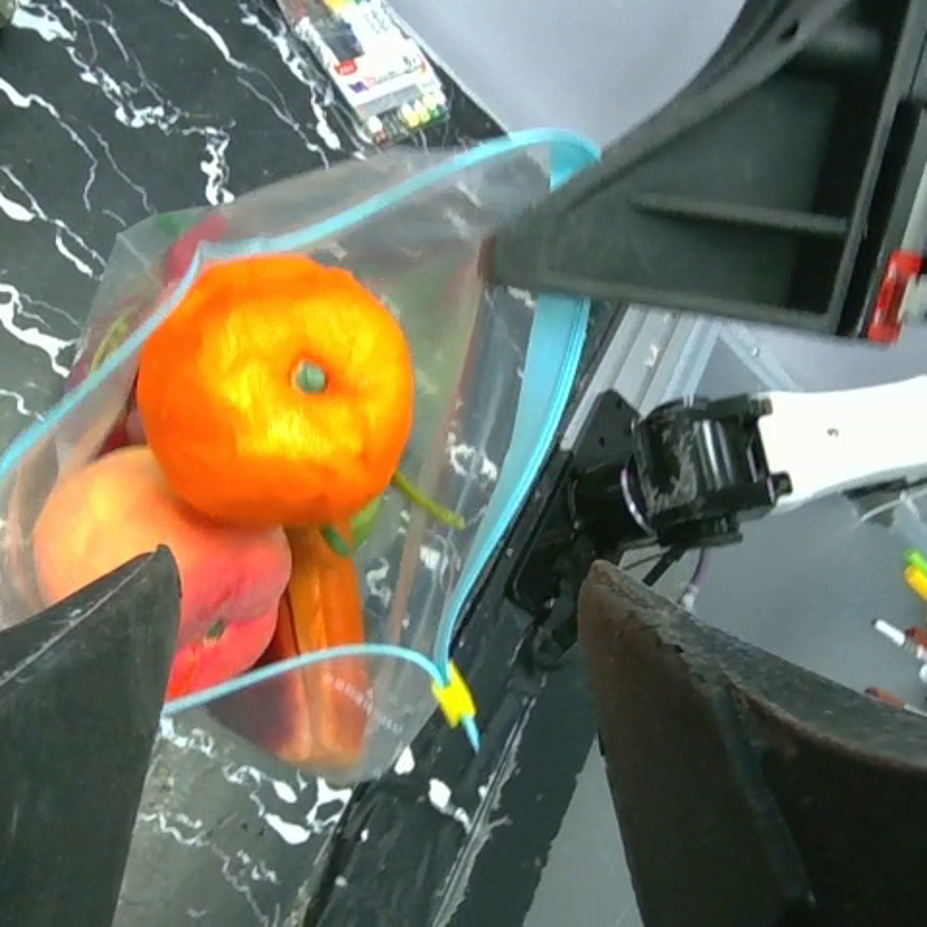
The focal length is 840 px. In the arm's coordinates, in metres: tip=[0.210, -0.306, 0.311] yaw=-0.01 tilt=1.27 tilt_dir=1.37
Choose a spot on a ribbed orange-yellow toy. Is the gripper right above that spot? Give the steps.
Ribbed orange-yellow toy: at (277, 356)
Going straight down, the gripper lands at: (49, 694)
Error right in the picture: about -0.011 m (measured parallel to the ground, though from here the point appears right of the landing spot)
Error up in the picture: about 0.050 m
Picture right, in the arm's axes = (cos(yaw), sin(yaw)) = (cos(-0.01), sin(-0.01)) = (1.000, -0.010)
Picture up, in the arm's axes = (-sin(yaw), cos(yaw)) = (0.010, 1.000)
Move = error right * picture right + error up * picture up = -0.011 * (1.000, -0.010) + 0.050 * (0.010, 1.000) = (-0.010, 0.050) m
New position = tip + move = (0.210, -0.306) + (-0.010, 0.050) = (0.200, -0.256) m
Distance to move = sqrt((-0.010)^2 + 0.050^2) = 0.051 m
Lined up (within 0.02 m)? 0.051 >= 0.02, so no
